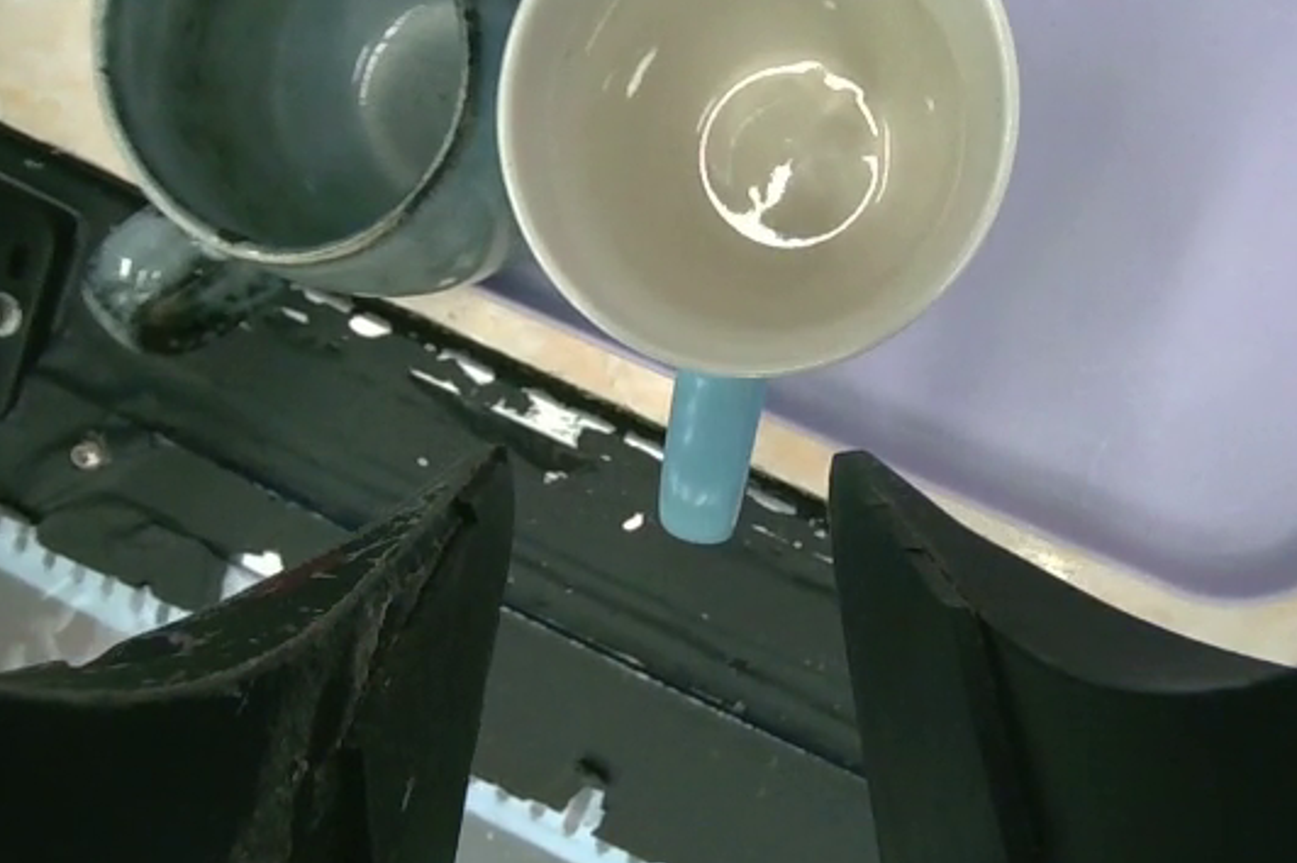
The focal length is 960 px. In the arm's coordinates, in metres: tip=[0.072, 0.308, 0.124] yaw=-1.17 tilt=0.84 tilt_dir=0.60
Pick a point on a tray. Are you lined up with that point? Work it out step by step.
Tray: at (1193, 357)
Spot straight below the gripper: (692, 460)
Offset right in the picture ~ 0.108 m
Offset up in the picture ~ 0.014 m
Picture right, in the arm's axes = (cos(yaw), sin(yaw)) = (cos(-1.17), sin(-1.17)) = (0.390, -0.921)
Picture up, in the arm's axes = (-sin(yaw), cos(yaw)) = (0.921, 0.390)
Move = offset right * picture right + offset up * picture up = 0.108 * (0.390, -0.921) + 0.014 * (0.921, 0.390) = (0.055, -0.094) m
Target = tip + move = (0.072, 0.308) + (0.055, -0.094) = (0.127, 0.214) m
Distance to move = sqrt(0.055**2 + (-0.094)**2) = 0.109 m
Lined up (within 0.02 m)? 0.109 >= 0.02, so no
